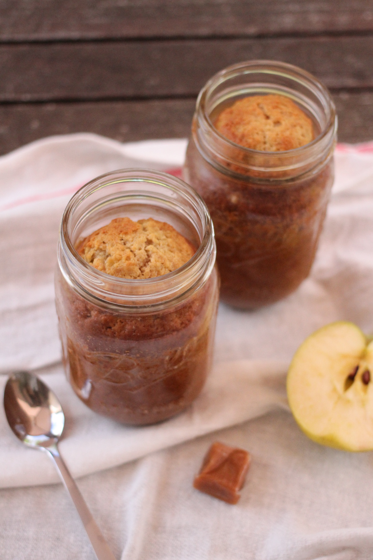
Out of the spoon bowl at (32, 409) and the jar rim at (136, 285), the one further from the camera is the spoon bowl.
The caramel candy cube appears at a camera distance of 47.4 centimeters.
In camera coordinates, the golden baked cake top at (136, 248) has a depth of 43.3 centimeters.
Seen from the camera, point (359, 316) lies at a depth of 55.1 centimeters.
